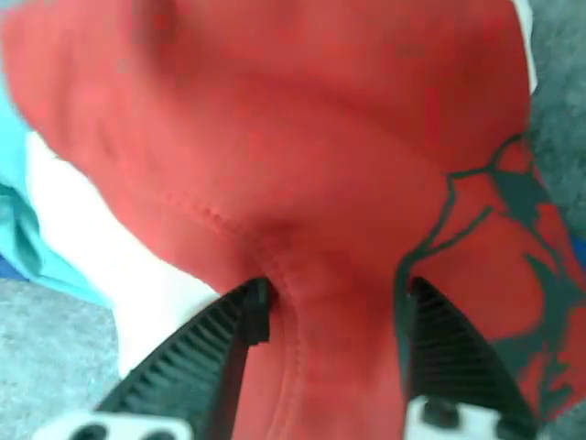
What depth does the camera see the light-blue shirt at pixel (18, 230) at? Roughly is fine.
Roughly 20 cm.
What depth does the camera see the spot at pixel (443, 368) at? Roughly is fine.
Roughly 9 cm.
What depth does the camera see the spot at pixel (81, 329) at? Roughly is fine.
Roughly 25 cm.
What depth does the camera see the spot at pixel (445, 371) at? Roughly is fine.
Roughly 9 cm.
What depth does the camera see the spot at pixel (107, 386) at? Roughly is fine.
Roughly 25 cm.
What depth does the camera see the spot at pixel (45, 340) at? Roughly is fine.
Roughly 25 cm.
